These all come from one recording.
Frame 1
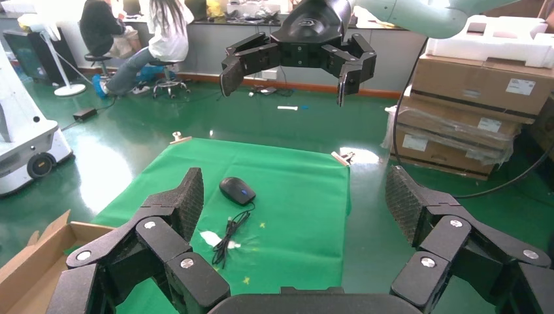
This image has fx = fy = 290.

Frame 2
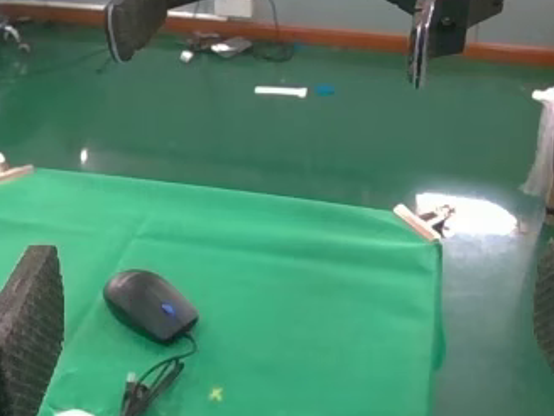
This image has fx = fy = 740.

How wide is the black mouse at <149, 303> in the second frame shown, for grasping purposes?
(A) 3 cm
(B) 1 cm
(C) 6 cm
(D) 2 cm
(C)
